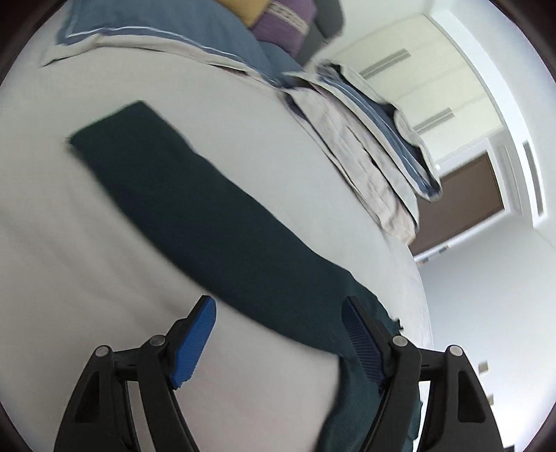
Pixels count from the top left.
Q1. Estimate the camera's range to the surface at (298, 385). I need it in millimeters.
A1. Its depth is about 171mm.

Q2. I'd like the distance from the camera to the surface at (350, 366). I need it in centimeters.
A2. It's roughly 22.5cm from the lens.

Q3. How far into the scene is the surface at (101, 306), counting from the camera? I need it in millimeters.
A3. The depth is 88mm.

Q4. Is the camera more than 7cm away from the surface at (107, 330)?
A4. yes

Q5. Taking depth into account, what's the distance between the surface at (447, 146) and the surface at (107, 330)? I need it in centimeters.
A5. That's roughly 256.5cm.

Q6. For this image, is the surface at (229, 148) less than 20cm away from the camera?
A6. no

